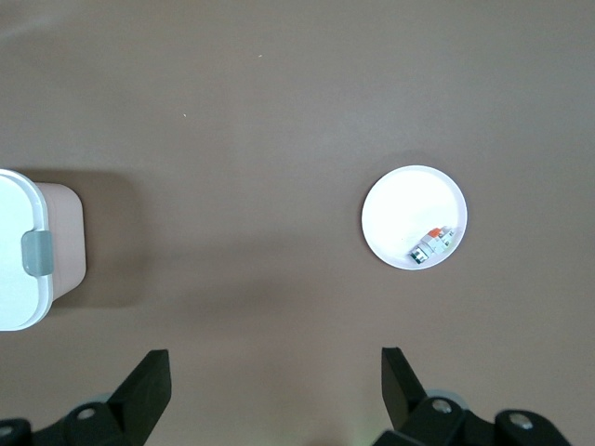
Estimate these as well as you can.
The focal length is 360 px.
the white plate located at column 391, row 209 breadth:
18.7 cm
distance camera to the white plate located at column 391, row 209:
64.1 cm
